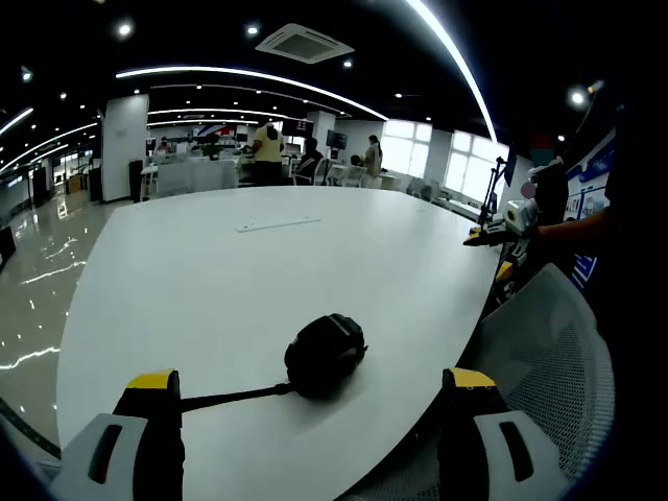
[request] I'd like the distance from the camera to the spot at pixel [172, 255].
[reply] 16.3 inches or so.
[request] When you look at this photo, can you tell me which of the two, the spot at pixel [144, 310] or the spot at pixel [186, 129], is positioned farther away from the camera that took it?
[reply] The spot at pixel [186, 129] is the farther one.
[request] Which is closest to the camera between the spot at pixel [259, 284] and the spot at pixel [172, 304]?
[reply] The spot at pixel [172, 304] is closer to the camera.
[request] How far from the camera would you say the spot at pixel [212, 291] is?
[reply] The camera is 13.4 inches from the spot at pixel [212, 291].
[request] What's the depth of the spot at pixel [415, 161] in this frame?
[reply] Its depth is about 226.7 inches.
[request] What distance is there between the spot at pixel [172, 255] and the spot at pixel [172, 304]?
[reply] About 6.9 inches, straight-line.
[request] distance from the spot at pixel [186, 129] to the spot at pixel [415, 161]?
[reply] roughly 282.2 inches
